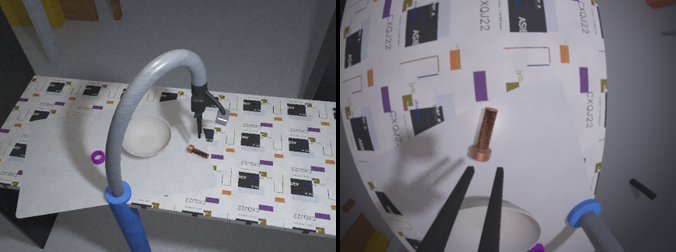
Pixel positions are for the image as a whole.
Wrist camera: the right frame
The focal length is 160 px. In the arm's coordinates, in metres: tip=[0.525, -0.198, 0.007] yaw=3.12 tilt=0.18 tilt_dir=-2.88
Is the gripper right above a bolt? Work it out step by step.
Bolt: pixel (485, 136)
Going straight down, the gripper lands at: (487, 132)
Error right in the image ≈ -0.004 m
Error up in the image ≈ -0.006 m
Image right, in the arm's axes = (cos(yaw), sin(yaw)) = (cos(3.12), sin(3.12)) = (-1.000, 0.022)
Image up, in the arm's axes = (-sin(yaw), cos(yaw)) = (-0.022, -1.000)
Move = error right × image right + error up × image up = -0.004 × (-1.000, 0.022) + (-0.006) × (-0.022, -1.000) = (0.004, 0.006) m
Goal = tip + move = (0.525, -0.198) + (0.004, 0.006) = (0.529, -0.192) m
Length of the move = √(0.004² + 0.006²) = 0.007 m
Lined up (within 0.02 m)? 0.007 < 0.02, so yes
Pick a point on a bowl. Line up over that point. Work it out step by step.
Bowl: pixel (512, 232)
Going straight down, the gripper lands at: (487, 132)
Error right in the image ≈ 0.027 m
Error up in the image ≈ -0.246 m
Image right, in the arm's axes = (cos(yaw), sin(yaw)) = (cos(3.12), sin(3.12)) = (-1.000, 0.022)
Image up, in the arm's axes = (-sin(yaw), cos(yaw)) = (-0.022, -1.000)
Move = error right × image right + error up × image up = 0.027 × (-1.000, 0.022) + (-0.246) × (-0.022, -1.000) = (-0.022, 0.247) m
Goal = tip + move = (0.525, -0.198) + (-0.022, 0.247) = (0.503, 0.049) m
Length of the move = √((-0.022)² + 0.247²) = 0.248 m
Lined up already (within 0.02 m)? 0.248 ≥ 0.02, so no
